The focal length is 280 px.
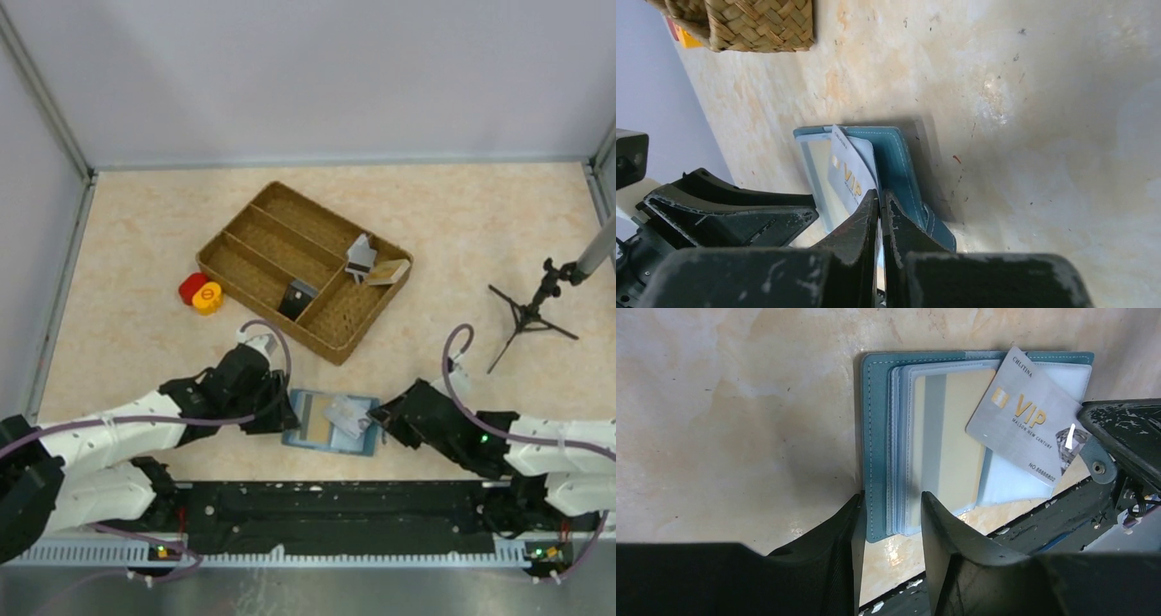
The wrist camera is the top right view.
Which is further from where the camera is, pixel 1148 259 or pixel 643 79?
pixel 643 79

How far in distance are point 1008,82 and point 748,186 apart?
1.737 ft

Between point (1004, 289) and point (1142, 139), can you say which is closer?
point (1004, 289)

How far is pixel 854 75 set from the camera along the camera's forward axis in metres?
0.172

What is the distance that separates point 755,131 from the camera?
0.367m

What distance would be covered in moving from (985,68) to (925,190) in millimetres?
77

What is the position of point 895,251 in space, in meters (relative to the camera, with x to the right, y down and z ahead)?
(0.002, 0.025, 0.072)

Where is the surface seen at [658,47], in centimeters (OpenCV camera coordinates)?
(-50.3, -23.4, 61.1)

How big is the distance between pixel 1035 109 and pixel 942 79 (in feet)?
0.137

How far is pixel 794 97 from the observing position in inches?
9.68

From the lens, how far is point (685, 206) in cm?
21.1

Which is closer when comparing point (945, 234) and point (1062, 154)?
point (1062, 154)

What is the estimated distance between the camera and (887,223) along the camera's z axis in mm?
98

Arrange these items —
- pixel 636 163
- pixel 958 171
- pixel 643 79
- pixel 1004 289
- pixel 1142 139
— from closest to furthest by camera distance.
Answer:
pixel 1004 289, pixel 1142 139, pixel 958 171, pixel 636 163, pixel 643 79

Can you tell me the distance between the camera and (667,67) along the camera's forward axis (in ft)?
2.020

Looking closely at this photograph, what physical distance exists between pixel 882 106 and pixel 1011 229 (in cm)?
9.3

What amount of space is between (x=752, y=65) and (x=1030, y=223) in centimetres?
29.9

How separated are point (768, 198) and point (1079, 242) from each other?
0.249 meters

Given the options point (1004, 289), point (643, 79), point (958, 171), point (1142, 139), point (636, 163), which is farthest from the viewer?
point (643, 79)

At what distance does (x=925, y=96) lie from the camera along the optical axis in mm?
137

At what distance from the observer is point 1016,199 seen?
119mm

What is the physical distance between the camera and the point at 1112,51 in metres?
0.079

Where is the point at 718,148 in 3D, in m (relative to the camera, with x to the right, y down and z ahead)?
(-0.397, -0.012, 0.651)
